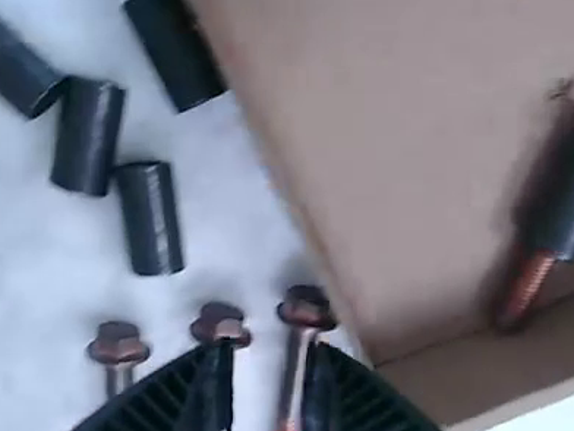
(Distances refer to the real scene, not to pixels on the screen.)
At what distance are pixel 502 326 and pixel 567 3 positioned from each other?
10.2 cm

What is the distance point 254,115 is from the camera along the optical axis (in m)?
0.204

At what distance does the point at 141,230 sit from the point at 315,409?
0.103 metres

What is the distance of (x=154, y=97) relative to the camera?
0.666 feet

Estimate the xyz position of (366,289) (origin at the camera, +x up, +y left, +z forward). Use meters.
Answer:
(-0.025, -0.027, 0.220)

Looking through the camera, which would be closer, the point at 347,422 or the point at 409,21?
the point at 347,422

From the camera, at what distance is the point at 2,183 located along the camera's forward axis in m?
0.204

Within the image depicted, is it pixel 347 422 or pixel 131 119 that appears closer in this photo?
pixel 347 422

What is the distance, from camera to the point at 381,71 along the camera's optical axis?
0.206 m

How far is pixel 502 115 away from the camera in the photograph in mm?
213

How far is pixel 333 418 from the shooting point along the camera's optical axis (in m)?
0.105

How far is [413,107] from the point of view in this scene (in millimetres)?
210

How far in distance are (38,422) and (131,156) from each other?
98 millimetres

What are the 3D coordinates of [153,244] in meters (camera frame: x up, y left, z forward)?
(-0.009, 0.041, 0.203)

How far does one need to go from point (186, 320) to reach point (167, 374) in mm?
107

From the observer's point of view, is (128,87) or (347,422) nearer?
(347,422)

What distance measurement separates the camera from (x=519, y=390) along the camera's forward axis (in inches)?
7.22

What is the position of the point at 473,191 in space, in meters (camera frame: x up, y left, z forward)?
(0.008, -0.060, 0.217)

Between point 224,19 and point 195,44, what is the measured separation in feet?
0.041

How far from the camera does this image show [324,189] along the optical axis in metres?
0.212

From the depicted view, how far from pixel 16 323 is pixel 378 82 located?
13.9 cm
